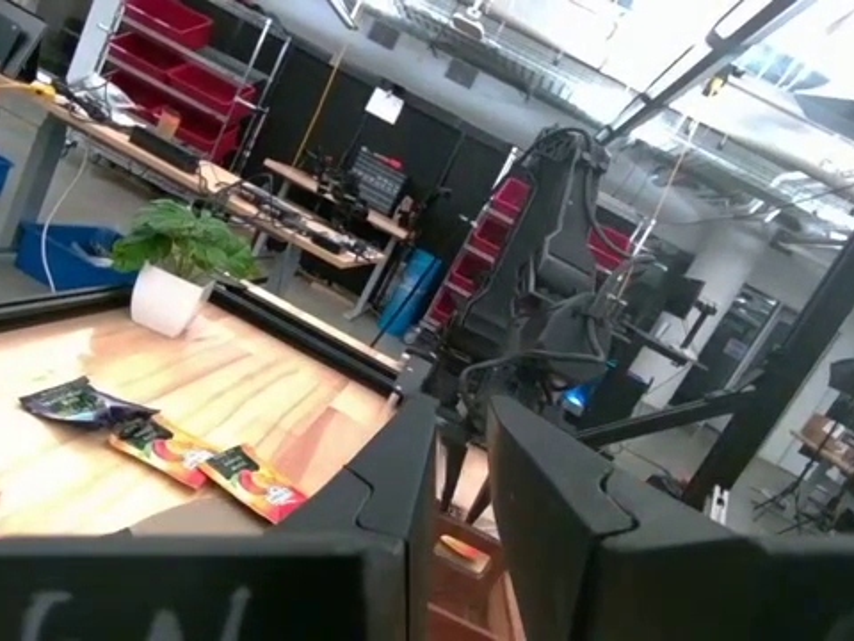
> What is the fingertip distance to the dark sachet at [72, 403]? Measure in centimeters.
I'd put it at 41.3 cm.
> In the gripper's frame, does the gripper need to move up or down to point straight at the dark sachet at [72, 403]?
Shift down.
